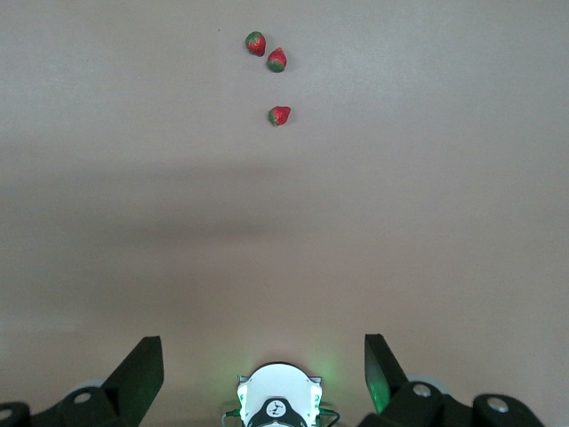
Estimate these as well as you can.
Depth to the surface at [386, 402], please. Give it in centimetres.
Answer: About 11.6 centimetres from the camera.
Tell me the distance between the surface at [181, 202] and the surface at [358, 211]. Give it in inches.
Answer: Just about 13.3 inches.
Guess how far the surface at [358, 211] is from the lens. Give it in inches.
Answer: 25.7 inches.
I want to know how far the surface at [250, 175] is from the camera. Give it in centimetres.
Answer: It's roughly 64.1 centimetres from the lens.
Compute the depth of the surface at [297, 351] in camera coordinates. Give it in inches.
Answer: About 29.7 inches.
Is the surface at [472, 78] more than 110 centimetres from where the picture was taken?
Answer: No
